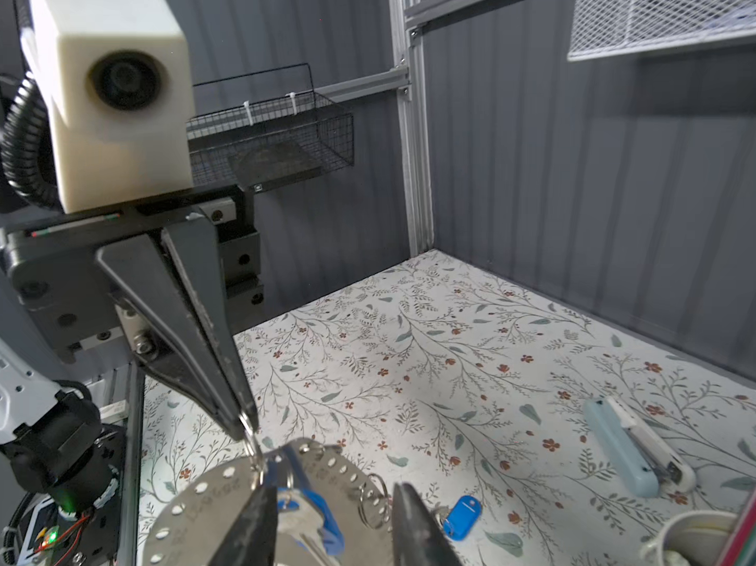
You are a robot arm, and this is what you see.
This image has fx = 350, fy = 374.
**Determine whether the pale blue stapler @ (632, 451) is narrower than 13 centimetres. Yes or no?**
Yes

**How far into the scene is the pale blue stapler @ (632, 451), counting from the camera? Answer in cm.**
It's about 35.1 centimetres away.

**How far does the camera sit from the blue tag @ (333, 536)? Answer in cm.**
Close to 11.9 centimetres.

